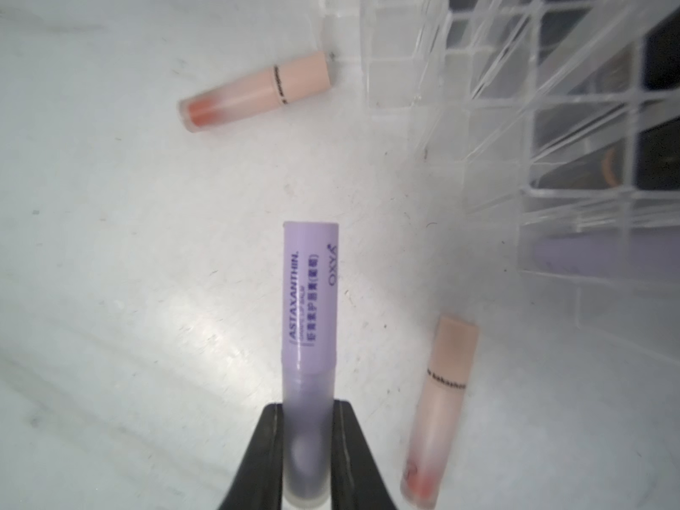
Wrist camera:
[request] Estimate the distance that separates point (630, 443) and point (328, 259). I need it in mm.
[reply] Around 188 mm.
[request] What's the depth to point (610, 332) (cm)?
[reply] Around 15.9 cm.
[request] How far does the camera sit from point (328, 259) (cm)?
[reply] Around 7.5 cm.
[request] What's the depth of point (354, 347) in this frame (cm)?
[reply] Around 16.9 cm.
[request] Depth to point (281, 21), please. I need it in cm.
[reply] Around 17.4 cm.
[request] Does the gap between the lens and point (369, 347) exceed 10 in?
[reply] No.
